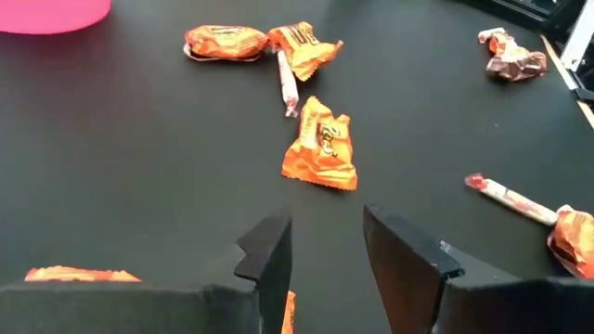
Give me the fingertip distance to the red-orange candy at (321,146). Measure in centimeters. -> 10.3 cm away.
